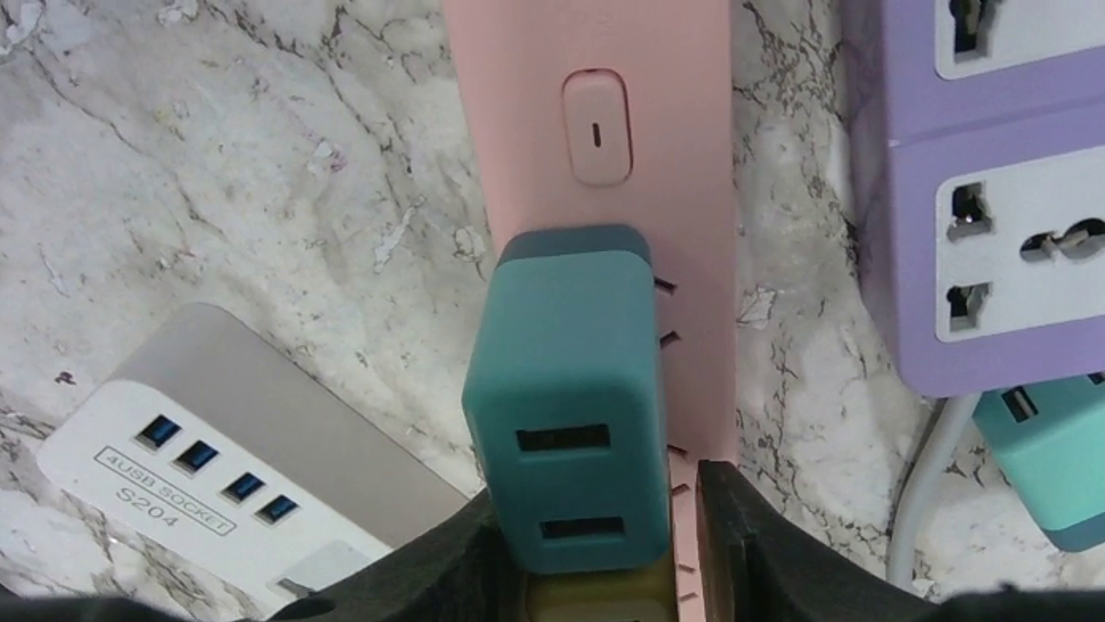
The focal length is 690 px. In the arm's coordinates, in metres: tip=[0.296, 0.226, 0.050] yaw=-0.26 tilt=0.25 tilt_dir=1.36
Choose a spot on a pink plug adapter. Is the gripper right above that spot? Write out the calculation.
Pink plug adapter: at (595, 78)
Spot straight below the gripper: (622, 471)
Gap right in the picture ≈ -0.002 m
Gap up in the picture ≈ 0.078 m
Picture right, in the arm's axes = (cos(yaw), sin(yaw)) = (cos(-0.26), sin(-0.26)) = (0.966, -0.257)
Picture up, in the arm's axes = (-sin(yaw), cos(yaw)) = (0.257, 0.966)
Move = gap right × picture right + gap up × picture up = -0.002 × (0.966, -0.257) + 0.078 × (0.257, 0.966) = (0.018, 0.076) m
Target = tip + move = (0.296, 0.226) + (0.018, 0.076) = (0.314, 0.302) m
Length of the move = √(0.018² + 0.076²) = 0.078 m
Lined up (within 0.02 m)? 0.078 ≥ 0.02, so no
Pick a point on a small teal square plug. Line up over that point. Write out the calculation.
Small teal square plug: at (1096, 438)
Spot straight below the gripper: (622, 471)
Gap right in the picture ≈ 0.106 m
Gap up in the picture ≈ 0.002 m
Picture right, in the arm's axes = (cos(yaw), sin(yaw)) = (cos(-0.26), sin(-0.26)) = (0.966, -0.257)
Picture up, in the arm's axes = (-sin(yaw), cos(yaw)) = (0.257, 0.966)
Move = gap right × picture right + gap up × picture up = 0.106 × (0.966, -0.257) + 0.002 × (0.257, 0.966) = (0.103, -0.025) m
Target = tip + move = (0.296, 0.226) + (0.103, -0.025) = (0.399, 0.201) m
Length of the move = √(0.103² + (-0.025)²) = 0.106 m
Lined up before moving (within 0.02 m)? 0.106 ≥ 0.02, so no
